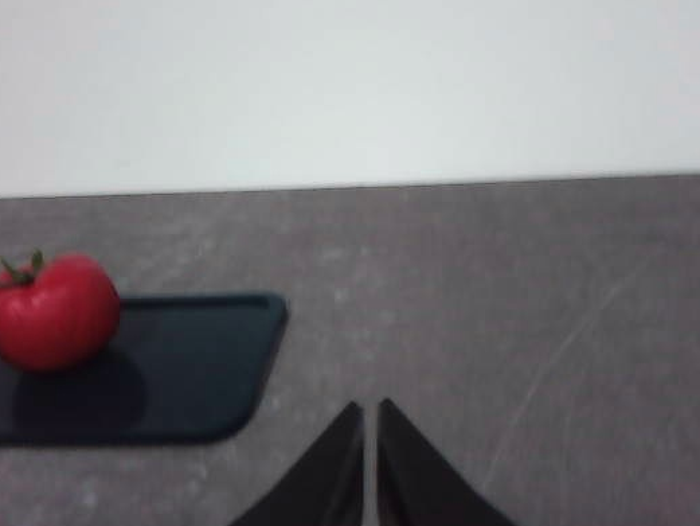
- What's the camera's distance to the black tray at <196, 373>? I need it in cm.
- 38.7 centimetres.
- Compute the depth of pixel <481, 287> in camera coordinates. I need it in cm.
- 47.5 centimetres.
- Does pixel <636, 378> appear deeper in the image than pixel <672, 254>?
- Nope.
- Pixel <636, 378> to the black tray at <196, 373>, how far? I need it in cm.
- 27.0 centimetres.
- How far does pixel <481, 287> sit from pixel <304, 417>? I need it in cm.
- 19.5 centimetres.
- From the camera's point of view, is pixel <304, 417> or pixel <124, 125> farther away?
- Pixel <124, 125>.
